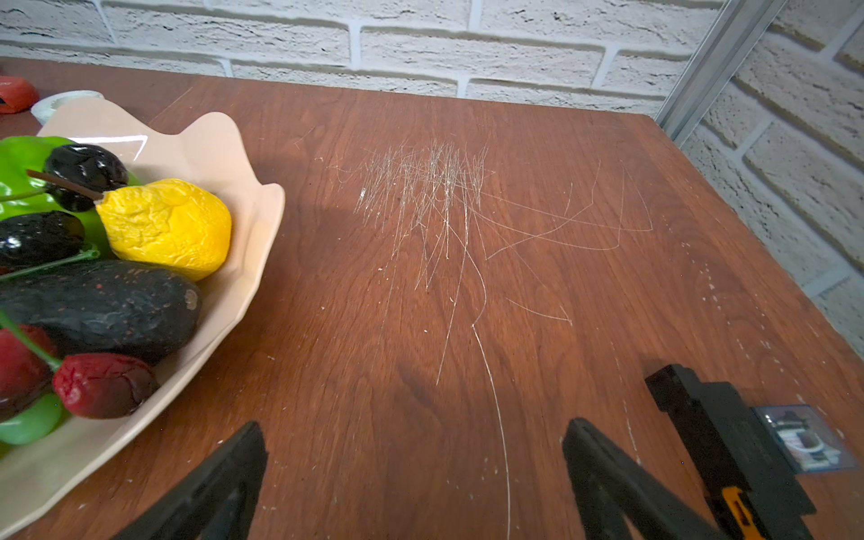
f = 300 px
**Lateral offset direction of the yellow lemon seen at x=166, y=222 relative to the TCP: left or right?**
left

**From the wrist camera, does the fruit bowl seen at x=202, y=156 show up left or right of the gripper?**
left

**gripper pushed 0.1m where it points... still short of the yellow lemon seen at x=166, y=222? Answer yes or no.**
no

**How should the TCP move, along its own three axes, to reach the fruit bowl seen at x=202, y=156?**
0.143m to the left / 0.056m up / 0.157m forward

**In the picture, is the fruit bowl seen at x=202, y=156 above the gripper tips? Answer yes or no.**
yes

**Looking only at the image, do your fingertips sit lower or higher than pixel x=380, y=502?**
higher

